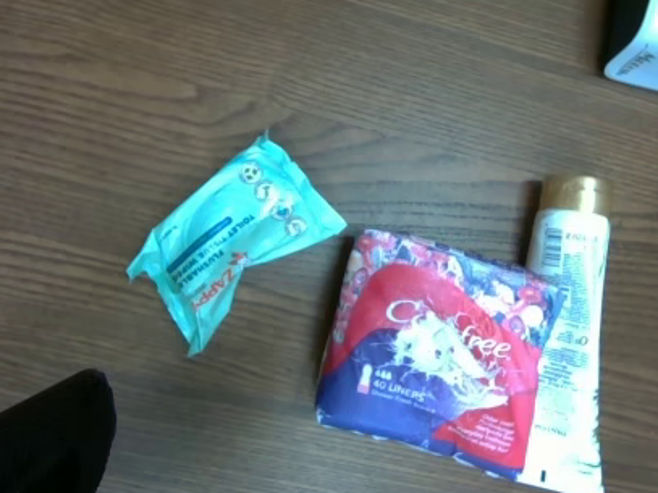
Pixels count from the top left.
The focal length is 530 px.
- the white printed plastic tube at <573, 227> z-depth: 33.9 cm
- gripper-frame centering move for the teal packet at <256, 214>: 7.6 cm left, then 7.2 cm down
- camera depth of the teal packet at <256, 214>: 33.0 cm
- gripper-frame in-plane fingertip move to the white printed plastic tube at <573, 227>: 12.7 cm right, then 8.3 cm down
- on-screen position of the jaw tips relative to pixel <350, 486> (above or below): above
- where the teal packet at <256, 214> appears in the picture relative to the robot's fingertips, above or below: above
